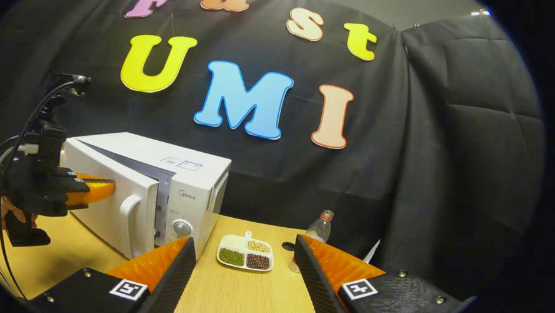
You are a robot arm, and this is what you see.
Prompt: For this photo, is the point at [359, 181] or the microwave door at [119, 205] closer to the camera? Reply in plain English.
Response: The nearer one is the microwave door at [119, 205].

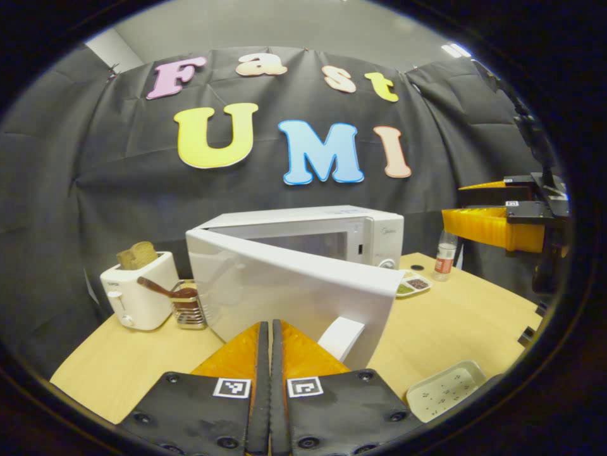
Prompt: For this photo, is the white toaster at [136, 297] or the point at [258, 284] closer to the camera? Reply in plain English.
Response: The nearer one is the point at [258, 284].

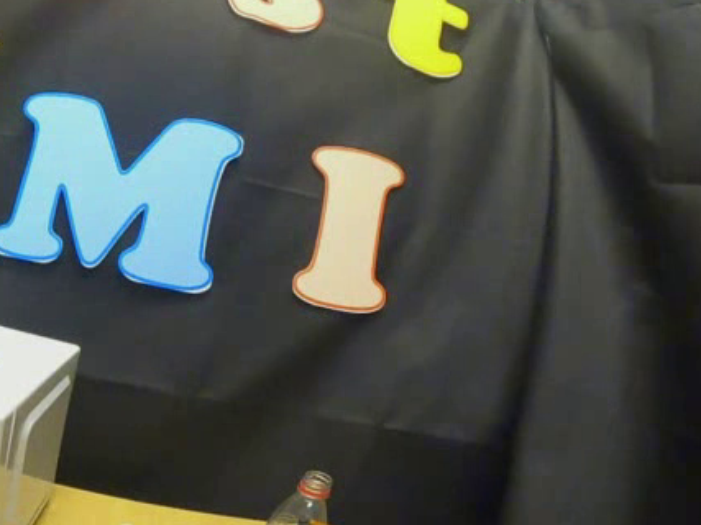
Prompt: For this photo, is the point at [138, 497] or the point at [478, 417] closer to the camera? Reply in plain English.
Response: The nearer one is the point at [138, 497].

